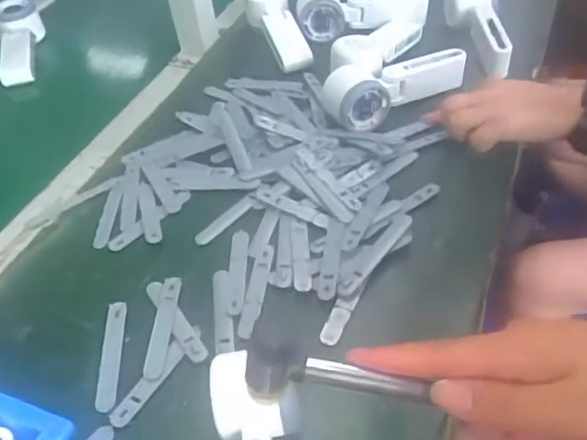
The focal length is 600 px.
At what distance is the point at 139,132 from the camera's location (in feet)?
2.189

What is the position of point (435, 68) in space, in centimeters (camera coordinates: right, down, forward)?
(15.5, -16.5, 65.8)

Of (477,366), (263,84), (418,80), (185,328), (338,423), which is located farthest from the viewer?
(263,84)

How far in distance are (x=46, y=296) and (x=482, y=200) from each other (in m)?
0.398

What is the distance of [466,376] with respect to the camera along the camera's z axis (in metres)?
0.302

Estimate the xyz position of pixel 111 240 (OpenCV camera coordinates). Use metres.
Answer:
(-0.169, 0.019, 0.560)

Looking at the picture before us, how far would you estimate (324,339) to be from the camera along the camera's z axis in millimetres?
465

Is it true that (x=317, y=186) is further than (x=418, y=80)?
No

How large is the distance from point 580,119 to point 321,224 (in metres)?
0.250

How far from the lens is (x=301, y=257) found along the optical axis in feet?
1.718

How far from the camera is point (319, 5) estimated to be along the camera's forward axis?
2.505 feet

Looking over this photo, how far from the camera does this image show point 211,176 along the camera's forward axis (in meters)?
0.615

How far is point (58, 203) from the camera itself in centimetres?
60.8

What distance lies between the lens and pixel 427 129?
632mm

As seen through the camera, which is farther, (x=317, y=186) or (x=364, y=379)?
(x=317, y=186)

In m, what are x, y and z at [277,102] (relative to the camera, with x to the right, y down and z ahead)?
(-0.018, -0.134, 0.690)

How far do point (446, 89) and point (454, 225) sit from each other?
8.12 inches

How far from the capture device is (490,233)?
534 millimetres

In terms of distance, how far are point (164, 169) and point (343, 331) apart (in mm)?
275

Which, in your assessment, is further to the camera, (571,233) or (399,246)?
(571,233)

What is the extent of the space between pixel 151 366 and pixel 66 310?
10.2cm

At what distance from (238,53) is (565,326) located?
58.8 centimetres

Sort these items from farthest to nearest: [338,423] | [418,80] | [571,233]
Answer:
[571,233] > [418,80] > [338,423]
